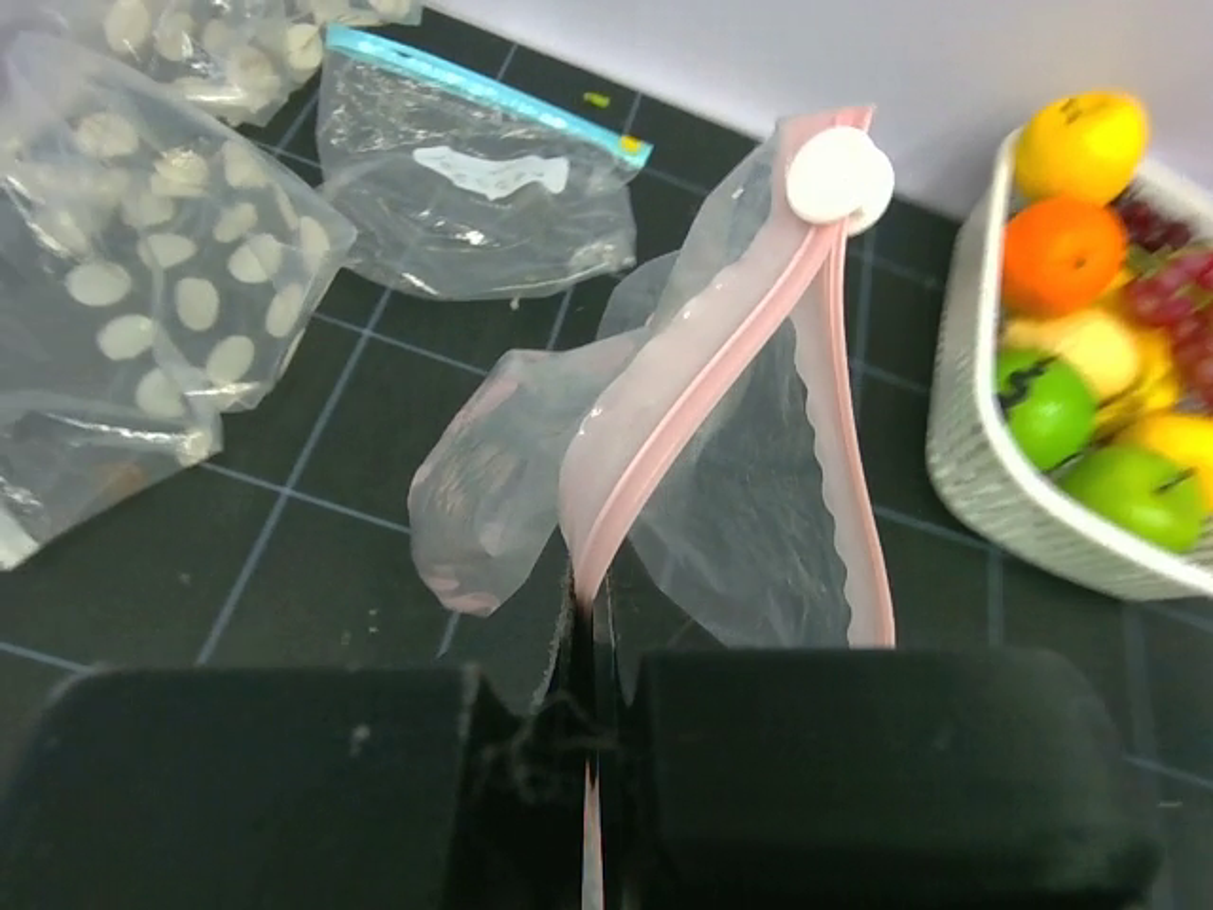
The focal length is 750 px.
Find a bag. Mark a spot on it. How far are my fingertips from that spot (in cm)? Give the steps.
Where the fingertips would meet: at (591, 550), depth ≈ 14.9 cm
Bag: at (478, 190), depth ≈ 48.2 cm
Ahead = object depth - fingertip depth = 48.2 - 14.9 = 33.3 cm
Right of the fingertips ≈ -8.1 cm
Down from the fingertips ≈ -19.2 cm
Distance = sqrt(ahead^2 + right^2 + down^2) = sqrt(33.3^2 + (-8.1)^2 + (-19.2)^2) = 39.3 cm
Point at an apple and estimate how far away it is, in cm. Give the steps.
Location: (1047, 402)
Edges: (1013, 349), (1075, 453)
Apparent size = sqrt((1075 - 1013)^2 + (453 - 349)^2) = 121 px
Real size ≈ 7.3 cm
Depth = focal length * real size / apparent size = 750 * 7.3 / 121 = 45.2 cm
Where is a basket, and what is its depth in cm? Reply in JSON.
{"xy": [982, 478], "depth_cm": 43.6}
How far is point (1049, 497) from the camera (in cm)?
40.0
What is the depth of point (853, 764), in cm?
3.1
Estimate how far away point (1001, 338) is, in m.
0.518
